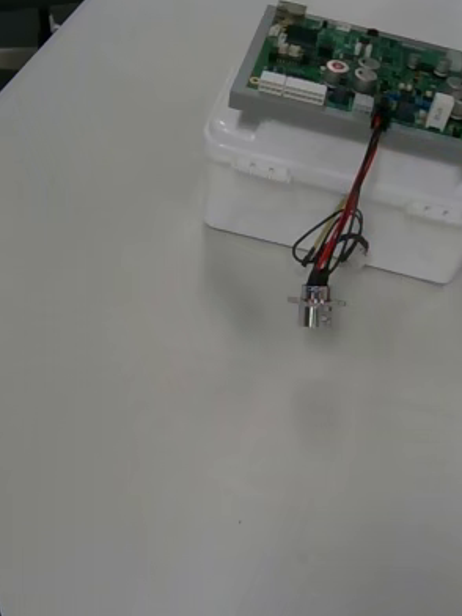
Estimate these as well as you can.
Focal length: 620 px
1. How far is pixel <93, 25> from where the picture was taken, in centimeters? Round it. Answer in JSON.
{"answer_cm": 78}
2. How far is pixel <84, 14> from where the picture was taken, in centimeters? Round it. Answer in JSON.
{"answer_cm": 80}
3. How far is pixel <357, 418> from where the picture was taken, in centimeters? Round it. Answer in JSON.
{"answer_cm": 46}
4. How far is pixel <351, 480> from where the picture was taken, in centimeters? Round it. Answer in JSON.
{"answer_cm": 43}
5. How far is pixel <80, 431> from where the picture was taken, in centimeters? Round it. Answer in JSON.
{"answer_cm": 43}
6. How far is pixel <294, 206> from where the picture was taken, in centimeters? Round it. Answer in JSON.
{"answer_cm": 51}
